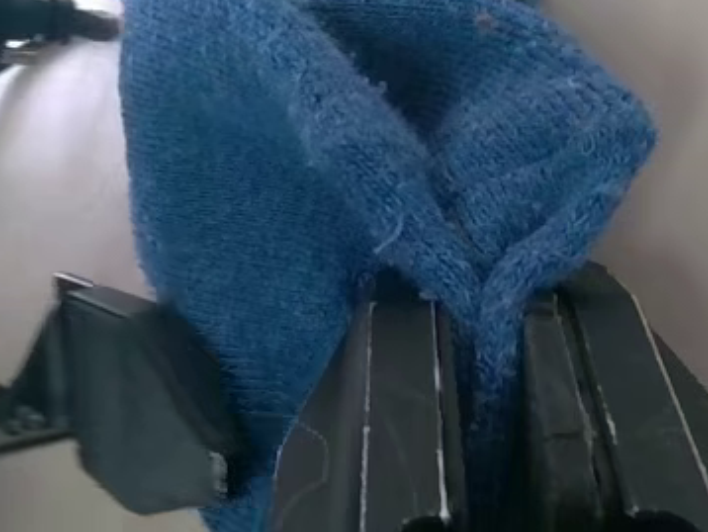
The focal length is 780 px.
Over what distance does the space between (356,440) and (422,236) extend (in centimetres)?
2.3

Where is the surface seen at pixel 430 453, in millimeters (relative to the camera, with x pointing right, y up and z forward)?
(6, -15, 62)

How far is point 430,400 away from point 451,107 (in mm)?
44

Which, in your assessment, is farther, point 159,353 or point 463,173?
point 159,353

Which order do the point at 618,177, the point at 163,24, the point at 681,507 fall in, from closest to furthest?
the point at 681,507 < the point at 618,177 < the point at 163,24

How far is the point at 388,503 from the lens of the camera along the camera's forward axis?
59mm

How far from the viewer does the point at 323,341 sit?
0.325ft

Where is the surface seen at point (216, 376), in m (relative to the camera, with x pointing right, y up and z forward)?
(-0.020, -0.016, 0.115)

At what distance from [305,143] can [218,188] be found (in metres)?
0.02

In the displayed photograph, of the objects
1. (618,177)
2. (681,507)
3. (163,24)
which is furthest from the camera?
(163,24)

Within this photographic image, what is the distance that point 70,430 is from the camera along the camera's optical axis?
0.493 ft

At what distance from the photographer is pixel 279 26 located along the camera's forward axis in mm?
95

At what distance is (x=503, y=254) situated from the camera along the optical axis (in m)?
0.08

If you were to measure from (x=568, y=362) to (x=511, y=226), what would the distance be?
1.8 centimetres

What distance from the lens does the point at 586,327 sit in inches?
2.81

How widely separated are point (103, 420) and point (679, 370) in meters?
0.10

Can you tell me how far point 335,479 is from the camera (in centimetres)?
6.3

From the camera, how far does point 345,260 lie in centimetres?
9.3

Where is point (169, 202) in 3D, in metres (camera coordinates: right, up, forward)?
(-0.027, 0.009, 0.116)

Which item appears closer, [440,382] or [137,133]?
[440,382]

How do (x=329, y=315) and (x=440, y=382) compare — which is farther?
(x=329, y=315)

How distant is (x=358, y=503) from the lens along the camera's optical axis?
60 millimetres
